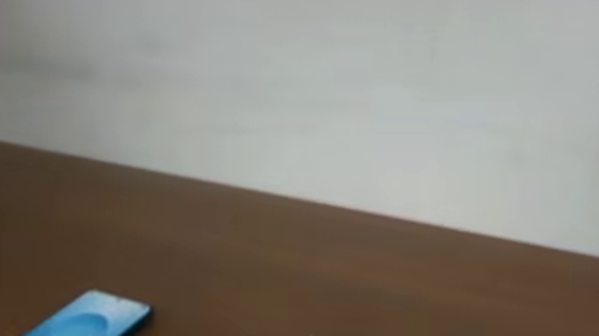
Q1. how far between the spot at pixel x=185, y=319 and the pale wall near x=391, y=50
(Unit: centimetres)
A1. Around 33.8 centimetres

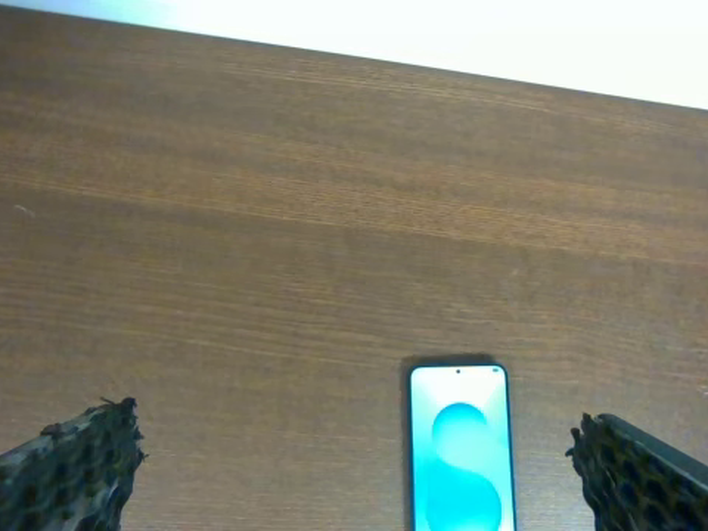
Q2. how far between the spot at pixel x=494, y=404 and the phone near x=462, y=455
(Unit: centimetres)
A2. Around 4.4 centimetres

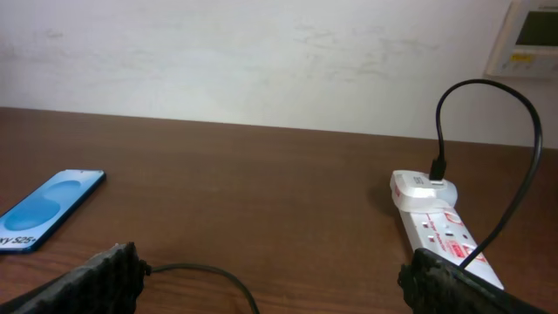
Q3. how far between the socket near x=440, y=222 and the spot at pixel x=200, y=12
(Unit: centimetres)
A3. Around 53.2 centimetres

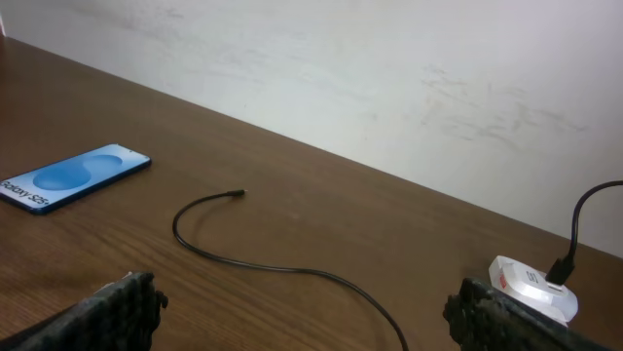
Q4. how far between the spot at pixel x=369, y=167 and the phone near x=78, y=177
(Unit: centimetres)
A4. Around 47.6 centimetres

